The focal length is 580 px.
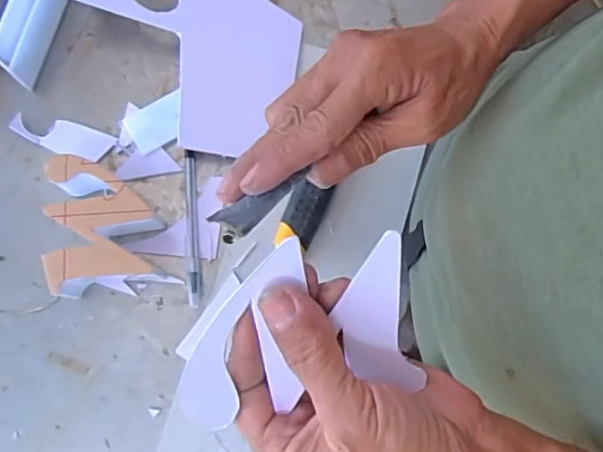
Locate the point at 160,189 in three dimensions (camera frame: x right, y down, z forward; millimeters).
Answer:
(-122, -32, 497)

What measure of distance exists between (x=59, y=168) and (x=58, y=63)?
0.123m

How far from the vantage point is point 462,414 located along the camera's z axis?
255 millimetres

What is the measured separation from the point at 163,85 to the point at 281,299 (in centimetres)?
33.6

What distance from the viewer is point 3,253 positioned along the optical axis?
0.485m

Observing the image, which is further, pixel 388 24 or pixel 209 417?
pixel 388 24

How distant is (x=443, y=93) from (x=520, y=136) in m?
0.044

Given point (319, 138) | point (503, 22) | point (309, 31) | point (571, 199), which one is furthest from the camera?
point (309, 31)

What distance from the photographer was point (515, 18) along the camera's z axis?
0.320m

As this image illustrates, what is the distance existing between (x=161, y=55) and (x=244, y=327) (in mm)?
349

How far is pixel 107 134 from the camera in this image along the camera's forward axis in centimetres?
50.3

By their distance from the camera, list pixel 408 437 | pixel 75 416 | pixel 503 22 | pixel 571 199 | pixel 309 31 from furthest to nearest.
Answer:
pixel 309 31 → pixel 75 416 → pixel 503 22 → pixel 571 199 → pixel 408 437

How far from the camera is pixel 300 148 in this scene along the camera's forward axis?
0.285 m

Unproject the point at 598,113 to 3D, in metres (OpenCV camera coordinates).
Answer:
(0.134, -0.051, 0.260)

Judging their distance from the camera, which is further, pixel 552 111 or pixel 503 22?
pixel 503 22

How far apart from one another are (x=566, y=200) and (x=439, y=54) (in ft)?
0.322

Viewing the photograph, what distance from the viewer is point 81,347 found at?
0.471 m

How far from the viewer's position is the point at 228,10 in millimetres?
510

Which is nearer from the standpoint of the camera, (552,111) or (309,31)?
(552,111)

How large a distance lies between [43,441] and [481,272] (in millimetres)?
369

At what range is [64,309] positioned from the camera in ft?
1.559

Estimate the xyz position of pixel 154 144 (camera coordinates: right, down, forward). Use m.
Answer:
(-0.127, -0.070, 0.498)

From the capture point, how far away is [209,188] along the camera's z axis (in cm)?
49.4
